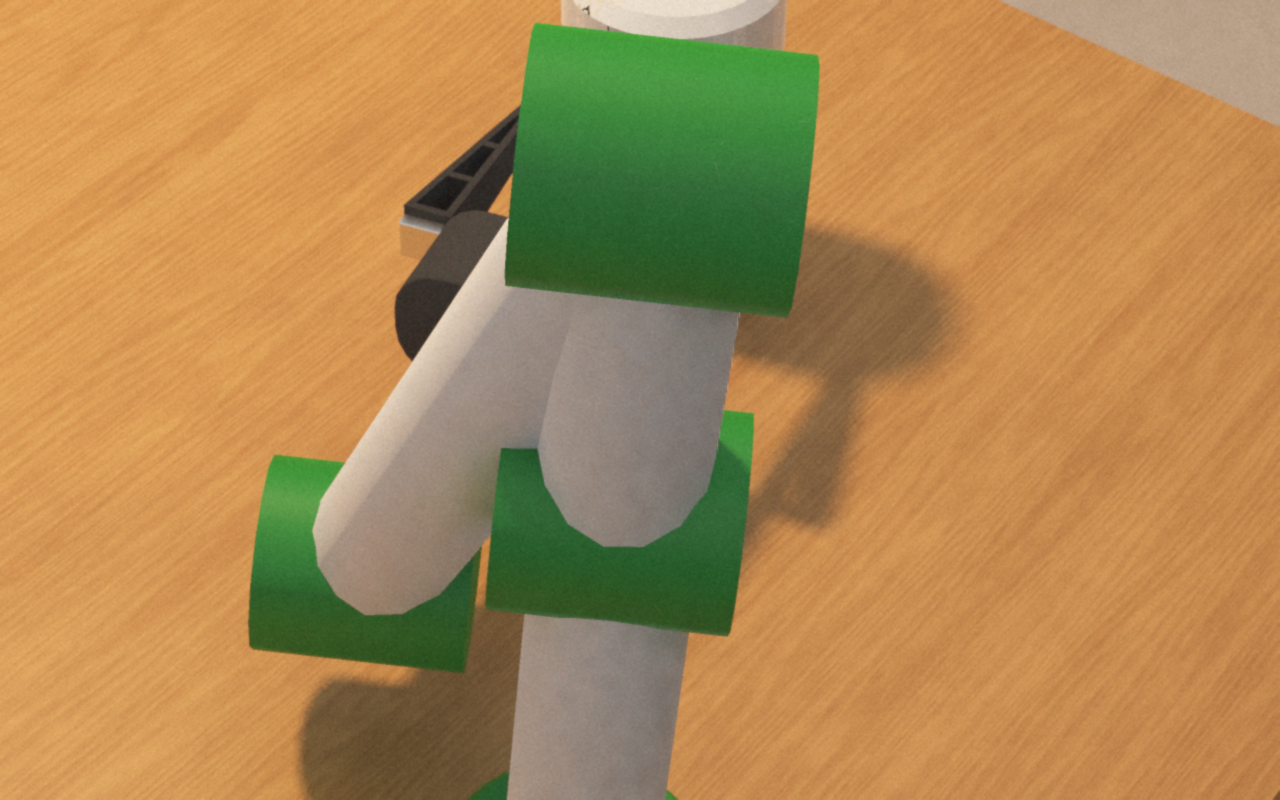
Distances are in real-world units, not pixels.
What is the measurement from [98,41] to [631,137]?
69.5 centimetres

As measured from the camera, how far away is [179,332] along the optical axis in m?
1.303

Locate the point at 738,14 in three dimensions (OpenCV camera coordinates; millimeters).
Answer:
(38, -147, 1238)

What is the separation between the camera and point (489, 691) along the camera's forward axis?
3.845 ft

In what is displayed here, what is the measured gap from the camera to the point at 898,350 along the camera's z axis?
133.5cm

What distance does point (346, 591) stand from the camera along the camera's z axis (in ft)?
3.523

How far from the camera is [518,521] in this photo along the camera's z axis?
3.080 feet

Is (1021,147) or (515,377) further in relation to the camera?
(1021,147)

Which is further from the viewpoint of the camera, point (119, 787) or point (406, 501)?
point (119, 787)

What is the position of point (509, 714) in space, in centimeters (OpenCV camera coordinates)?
(-4.7, 11.3, 116.5)

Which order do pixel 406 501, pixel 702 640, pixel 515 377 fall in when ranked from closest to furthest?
pixel 515 377, pixel 406 501, pixel 702 640

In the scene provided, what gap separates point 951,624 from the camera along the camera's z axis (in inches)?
47.98

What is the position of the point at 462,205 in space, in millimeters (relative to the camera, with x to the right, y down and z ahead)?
(-68, -74, 1242)

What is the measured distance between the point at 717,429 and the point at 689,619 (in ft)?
0.230

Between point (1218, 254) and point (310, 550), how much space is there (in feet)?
1.626

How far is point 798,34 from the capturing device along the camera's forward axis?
1.497 meters

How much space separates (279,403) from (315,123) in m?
0.183

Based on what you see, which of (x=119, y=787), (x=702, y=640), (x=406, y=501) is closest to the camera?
(x=406, y=501)

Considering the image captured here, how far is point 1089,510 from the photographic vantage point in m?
1.273

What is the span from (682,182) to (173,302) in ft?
1.820

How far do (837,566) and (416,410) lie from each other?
12.42 inches

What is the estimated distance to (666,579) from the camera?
94.4cm
